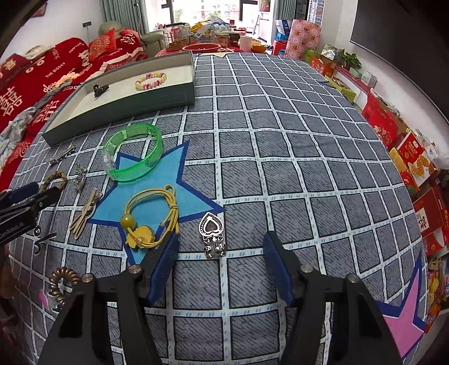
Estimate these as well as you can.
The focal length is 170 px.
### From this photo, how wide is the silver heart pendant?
about 1.7 centimetres

